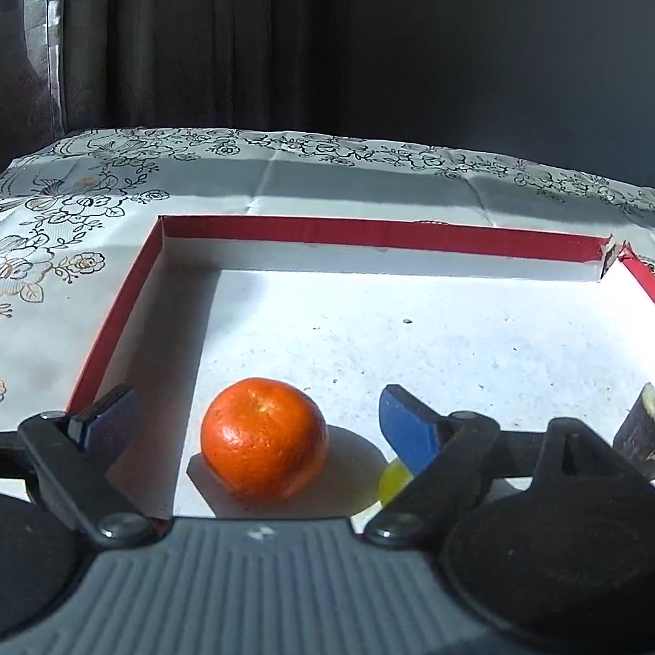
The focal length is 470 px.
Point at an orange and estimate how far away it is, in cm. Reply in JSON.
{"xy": [264, 436], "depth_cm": 14.2}
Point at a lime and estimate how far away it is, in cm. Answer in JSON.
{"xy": [396, 470], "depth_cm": 13.0}
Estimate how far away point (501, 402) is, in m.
0.192
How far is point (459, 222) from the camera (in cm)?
35.2
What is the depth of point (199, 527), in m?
0.061
